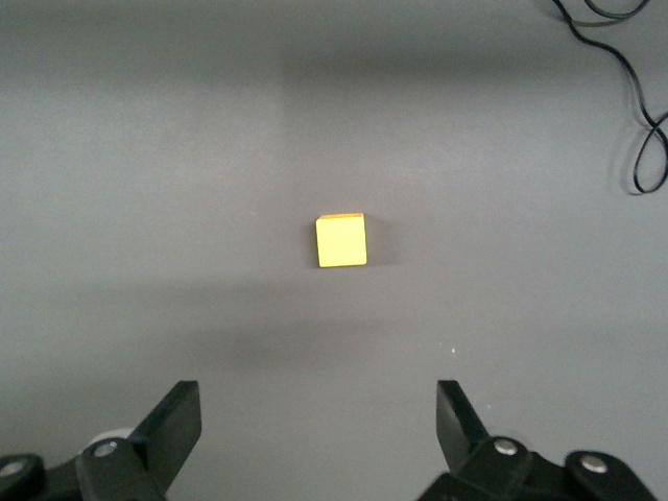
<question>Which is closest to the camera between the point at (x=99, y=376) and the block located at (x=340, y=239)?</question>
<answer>Should be the block located at (x=340, y=239).</answer>
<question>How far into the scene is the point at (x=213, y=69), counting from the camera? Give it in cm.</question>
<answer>About 44 cm.</answer>
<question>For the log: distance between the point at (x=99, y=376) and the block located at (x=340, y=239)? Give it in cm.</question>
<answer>Best guess: 35 cm.</answer>
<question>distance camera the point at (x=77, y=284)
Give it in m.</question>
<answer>Maybe 0.48 m.</answer>
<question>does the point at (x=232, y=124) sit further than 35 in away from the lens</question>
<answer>no</answer>
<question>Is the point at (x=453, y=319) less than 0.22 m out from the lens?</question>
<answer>no</answer>
